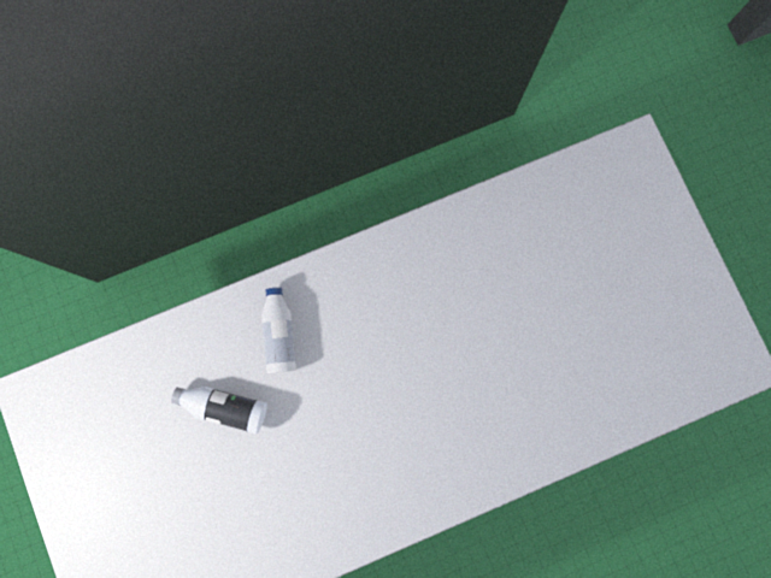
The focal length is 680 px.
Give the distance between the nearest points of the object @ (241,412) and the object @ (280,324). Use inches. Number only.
2
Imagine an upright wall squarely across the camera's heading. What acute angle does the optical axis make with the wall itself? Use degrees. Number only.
8
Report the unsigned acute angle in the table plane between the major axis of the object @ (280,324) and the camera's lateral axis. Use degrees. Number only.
83
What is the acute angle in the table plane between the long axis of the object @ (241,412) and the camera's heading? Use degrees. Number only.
75
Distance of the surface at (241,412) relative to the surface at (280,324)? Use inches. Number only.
6
